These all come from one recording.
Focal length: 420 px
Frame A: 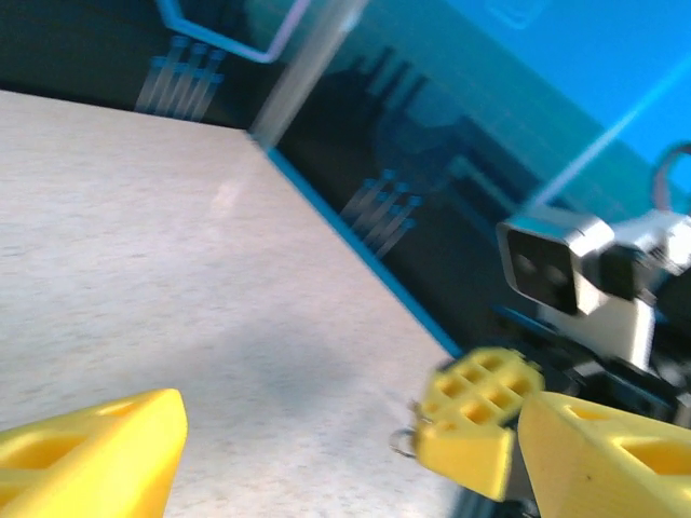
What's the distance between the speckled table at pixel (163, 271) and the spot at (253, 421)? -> 18.9 cm
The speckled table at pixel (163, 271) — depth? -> 45.4 cm
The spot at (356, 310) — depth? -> 63.5 cm
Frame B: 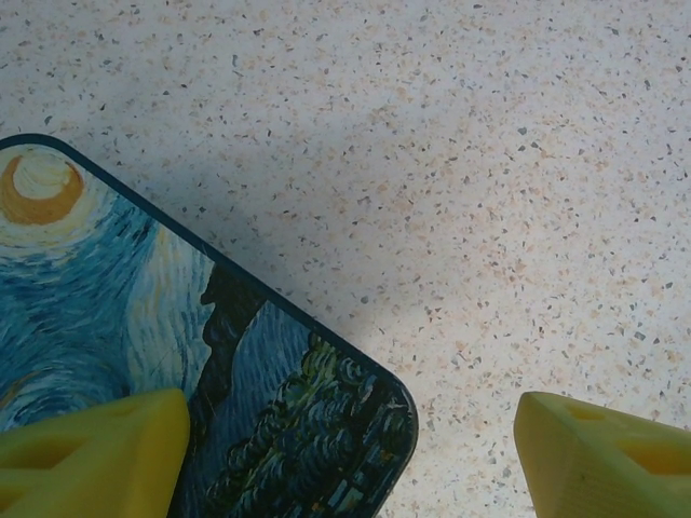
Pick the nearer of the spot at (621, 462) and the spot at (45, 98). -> The spot at (621, 462)
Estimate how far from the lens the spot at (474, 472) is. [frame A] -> 17.2 cm
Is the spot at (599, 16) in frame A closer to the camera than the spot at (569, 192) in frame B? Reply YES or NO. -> NO
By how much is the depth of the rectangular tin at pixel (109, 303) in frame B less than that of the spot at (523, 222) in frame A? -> 9.6 cm
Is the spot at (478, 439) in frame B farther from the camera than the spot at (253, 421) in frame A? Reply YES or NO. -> NO
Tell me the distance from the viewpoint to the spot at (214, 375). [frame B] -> 9.8 cm
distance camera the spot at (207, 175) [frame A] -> 65.3 cm
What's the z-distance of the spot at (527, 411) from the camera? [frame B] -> 8.8 cm
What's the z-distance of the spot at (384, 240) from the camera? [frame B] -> 18.3 cm
